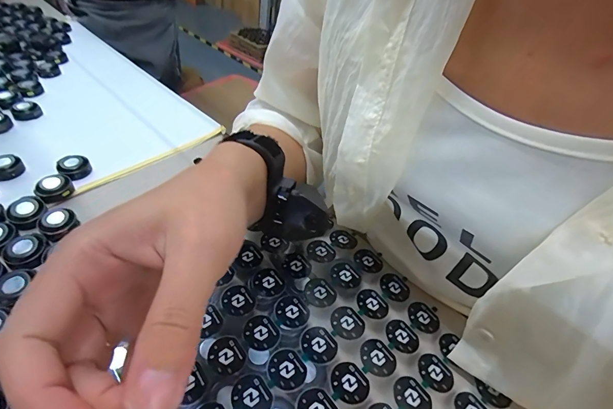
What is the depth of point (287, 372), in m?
0.21
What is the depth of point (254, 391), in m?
0.20
